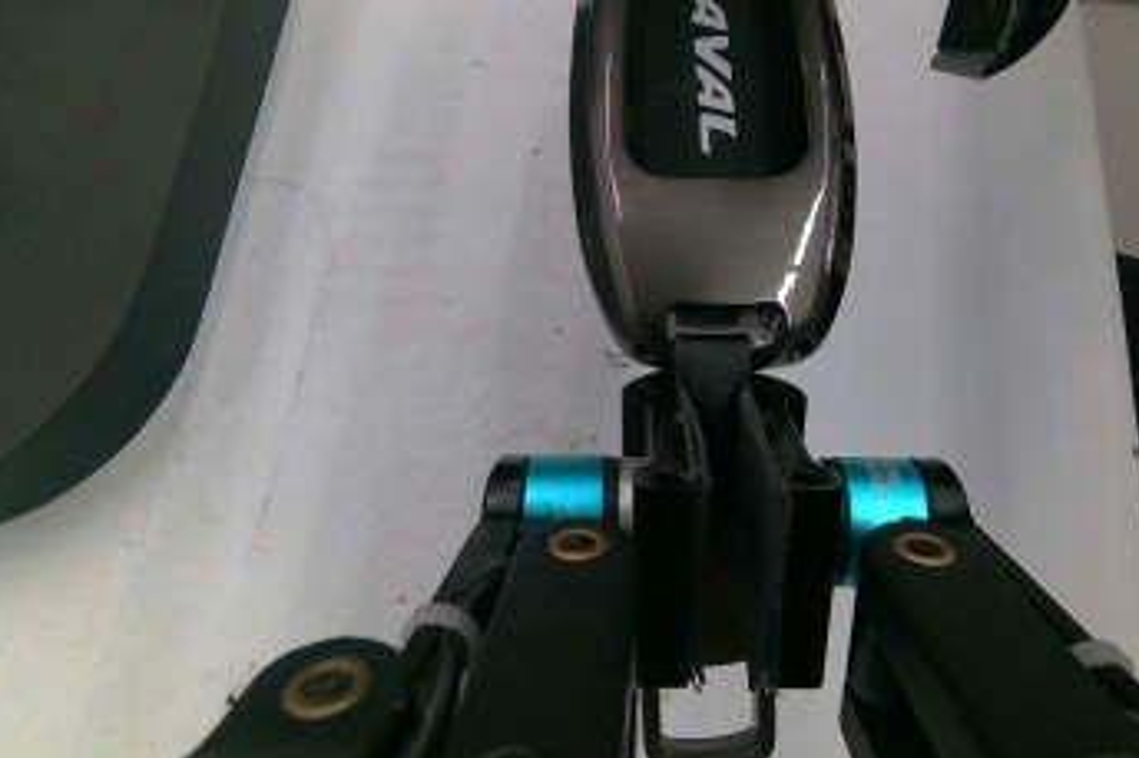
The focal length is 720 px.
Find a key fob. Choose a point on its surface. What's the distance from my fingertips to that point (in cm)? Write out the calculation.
Where the fingertips would meet: at (697, 444), depth ≈ 11.4 cm
Key fob: at (710, 87), depth ≈ 9.3 cm
Ahead = object depth − fingertip depth = 9.3 − 11.4 = -2.1 cm
Right of the fingertips ≈ 0.0 cm
Down from the fingertips ≈ -4.8 cm
Straight-line distance = √(ahead² + right² + down²) = √((-2.1)² + 0.0² + (-4.8)²) = 5.2 cm
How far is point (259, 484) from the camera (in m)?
0.22
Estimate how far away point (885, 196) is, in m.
0.25
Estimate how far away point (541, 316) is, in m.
0.23
